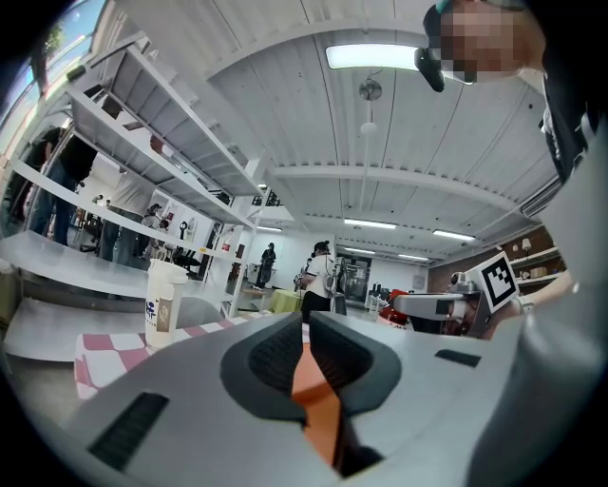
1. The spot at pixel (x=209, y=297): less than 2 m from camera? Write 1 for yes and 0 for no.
1
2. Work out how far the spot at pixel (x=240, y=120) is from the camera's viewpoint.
Depth: 1.57 m.
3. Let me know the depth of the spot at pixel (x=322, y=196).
Around 3.25 m.
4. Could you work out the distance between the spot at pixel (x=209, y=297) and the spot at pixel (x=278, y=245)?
Around 3.84 m, point to point.
